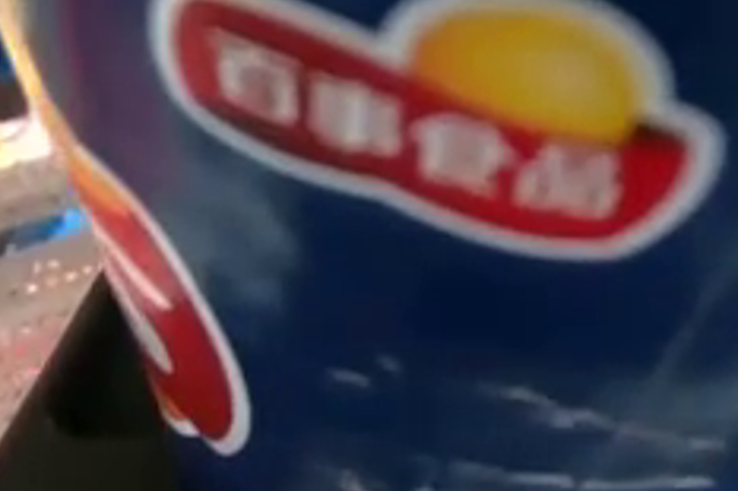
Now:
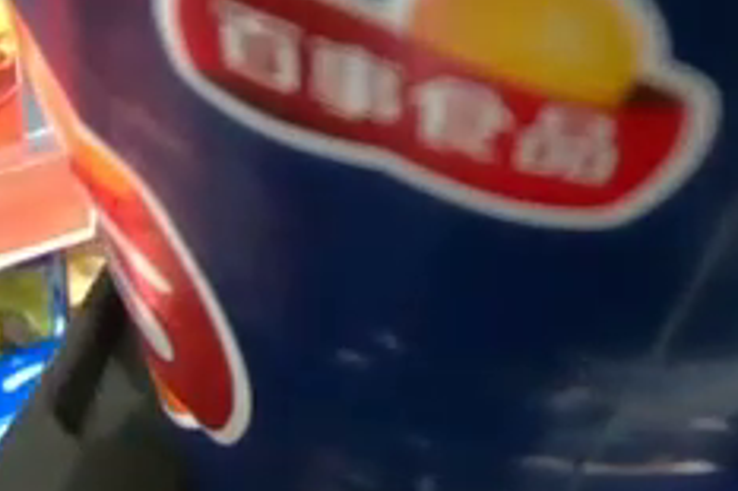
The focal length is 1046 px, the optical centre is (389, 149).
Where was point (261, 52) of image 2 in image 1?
moved
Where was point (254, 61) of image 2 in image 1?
moved
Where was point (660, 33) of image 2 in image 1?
moved
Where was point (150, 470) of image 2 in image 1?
on the gripper
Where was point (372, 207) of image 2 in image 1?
on the gripper
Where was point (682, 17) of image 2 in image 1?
on the gripper
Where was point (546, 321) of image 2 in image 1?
on the gripper
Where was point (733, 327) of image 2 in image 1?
on the gripper
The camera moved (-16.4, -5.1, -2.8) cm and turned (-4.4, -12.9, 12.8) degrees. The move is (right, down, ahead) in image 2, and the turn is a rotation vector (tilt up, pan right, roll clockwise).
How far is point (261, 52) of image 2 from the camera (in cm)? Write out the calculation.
Match in image 1: it moved, so can't triangulate
Depth ≈ 4.4 cm
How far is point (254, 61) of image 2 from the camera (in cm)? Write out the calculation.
Match in image 1: it moved, so can't triangulate
Depth ≈ 4.4 cm
